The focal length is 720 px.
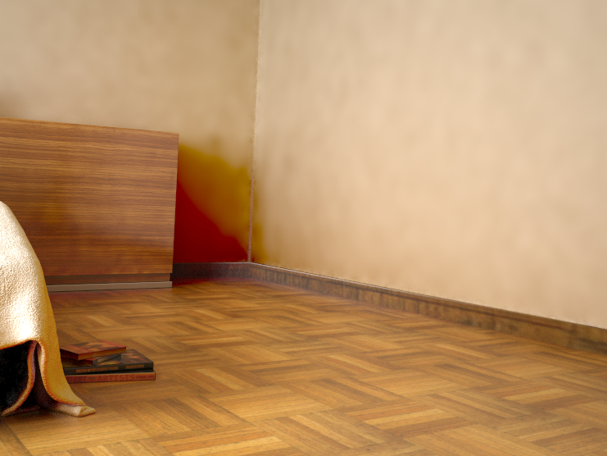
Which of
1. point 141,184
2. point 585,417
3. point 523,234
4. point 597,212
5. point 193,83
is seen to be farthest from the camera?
point 193,83

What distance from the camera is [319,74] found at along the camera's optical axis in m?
4.38

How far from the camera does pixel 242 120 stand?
4.92 metres

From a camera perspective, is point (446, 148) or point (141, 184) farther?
point (141, 184)

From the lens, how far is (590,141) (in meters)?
2.92

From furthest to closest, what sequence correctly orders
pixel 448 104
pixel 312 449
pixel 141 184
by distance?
pixel 141 184, pixel 448 104, pixel 312 449

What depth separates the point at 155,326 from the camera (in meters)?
3.00

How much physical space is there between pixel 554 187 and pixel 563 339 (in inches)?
24.2

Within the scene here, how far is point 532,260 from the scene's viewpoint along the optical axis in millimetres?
3158

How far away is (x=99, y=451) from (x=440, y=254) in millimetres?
2325

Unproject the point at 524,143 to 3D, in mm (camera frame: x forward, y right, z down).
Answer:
(3176, 959, -371)

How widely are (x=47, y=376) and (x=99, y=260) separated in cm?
231

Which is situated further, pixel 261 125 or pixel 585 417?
pixel 261 125

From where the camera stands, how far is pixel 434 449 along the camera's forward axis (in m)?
1.70

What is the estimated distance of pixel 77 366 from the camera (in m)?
2.10

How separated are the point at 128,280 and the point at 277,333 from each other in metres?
1.41

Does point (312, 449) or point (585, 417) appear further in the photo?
point (585, 417)

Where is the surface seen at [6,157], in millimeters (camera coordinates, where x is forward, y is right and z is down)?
(3616, -1522, -355)

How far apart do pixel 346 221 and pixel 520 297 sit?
4.00 ft

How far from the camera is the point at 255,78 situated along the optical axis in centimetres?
496

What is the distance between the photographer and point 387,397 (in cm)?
211

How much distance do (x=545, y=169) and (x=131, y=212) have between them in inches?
86.6

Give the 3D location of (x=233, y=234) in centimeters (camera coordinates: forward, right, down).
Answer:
(493, -47, 5)
